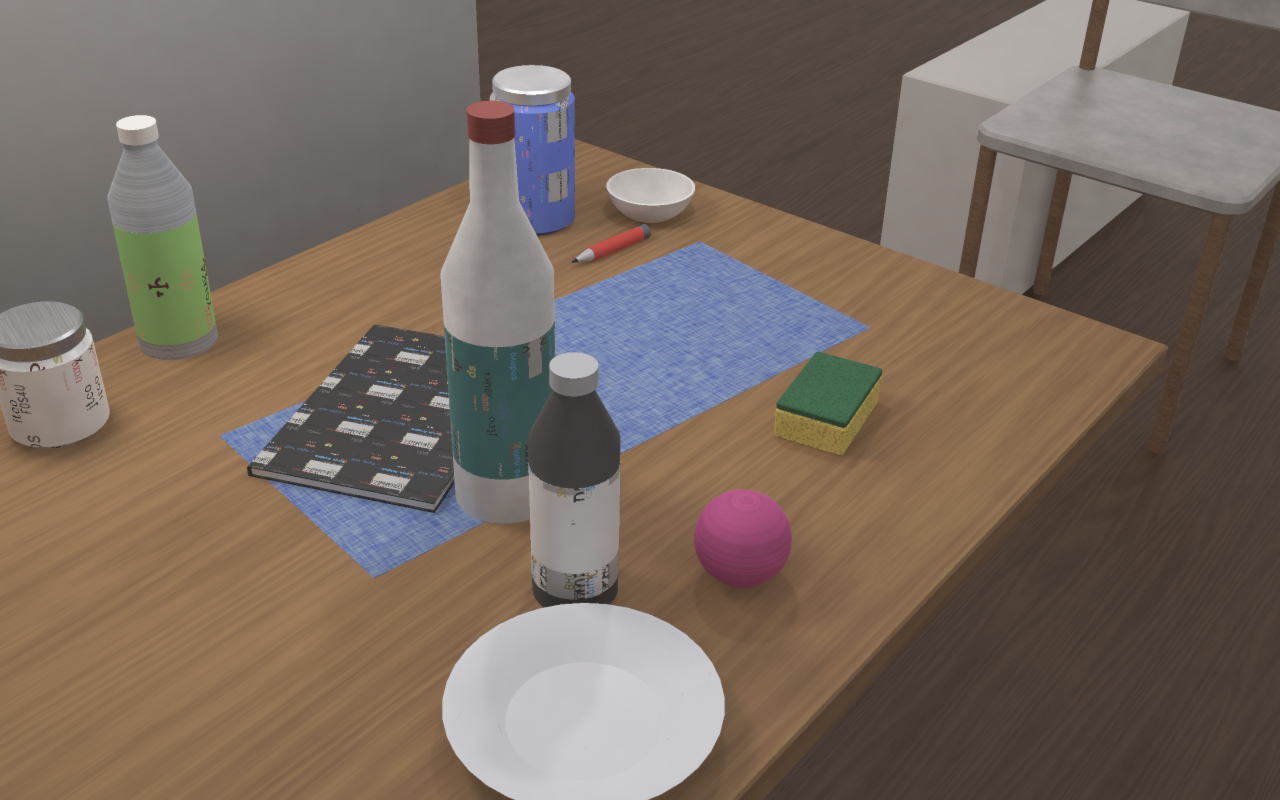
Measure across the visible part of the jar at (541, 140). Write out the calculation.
Physical size: about 16.5 cm
Opposite edges: (525, 65), (560, 230)
Size in the image = sqrt((560 - 525)^2 + (230 - 65)^2) = 169 px
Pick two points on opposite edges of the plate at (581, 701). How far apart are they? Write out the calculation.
Physical size: about 16.8 cm
Opposite edges: (442, 701), (723, 701)
Size in the image = 723 - 442 = 281 px
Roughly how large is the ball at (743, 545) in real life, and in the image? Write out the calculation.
Physical size: about 6.4 cm
Opposite edges: (743, 490), (743, 587)
Size in the image = 587 - 490 = 97 px
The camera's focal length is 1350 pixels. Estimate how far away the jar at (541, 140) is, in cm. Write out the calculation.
Distance = focal length * physical size / size in the image = 1350 * 16.5 / 169 = 131.8 cm
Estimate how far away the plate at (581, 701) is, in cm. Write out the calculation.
Distance = focal length * physical size / size in the image = 1350 * 16.8 / 281 = 80.7 cm
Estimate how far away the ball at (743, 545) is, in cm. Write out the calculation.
Distance = focal length * physical size / size in the image = 1350 * 6.4 / 97 = 89.1 cm
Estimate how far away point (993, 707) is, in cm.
174.8
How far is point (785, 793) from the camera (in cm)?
162.4
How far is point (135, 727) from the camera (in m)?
0.811
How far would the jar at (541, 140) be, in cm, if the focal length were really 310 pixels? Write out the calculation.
Distance = focal length * physical size / size in the image = 310 * 16.5 / 169 = 30.3 cm
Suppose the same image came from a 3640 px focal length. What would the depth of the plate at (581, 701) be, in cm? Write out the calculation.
Distance = focal length * physical size / size in the image = 3640 * 16.8 / 281 = 217.6 cm
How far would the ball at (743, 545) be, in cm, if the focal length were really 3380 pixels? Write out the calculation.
Distance = focal length * physical size / size in the image = 3380 * 6.4 / 97 = 223.0 cm
